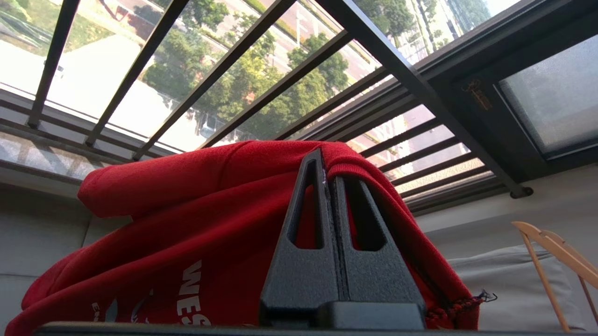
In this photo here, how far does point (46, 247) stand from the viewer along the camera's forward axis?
1046 millimetres

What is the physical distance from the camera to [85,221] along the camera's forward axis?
45.25 inches

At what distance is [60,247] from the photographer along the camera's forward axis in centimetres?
107.0

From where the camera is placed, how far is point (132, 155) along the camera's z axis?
42.14 inches

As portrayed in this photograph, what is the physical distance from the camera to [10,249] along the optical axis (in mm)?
983

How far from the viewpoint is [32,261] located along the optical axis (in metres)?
1.009

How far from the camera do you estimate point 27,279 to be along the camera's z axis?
3.230 ft

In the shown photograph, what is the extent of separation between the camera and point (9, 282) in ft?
3.142
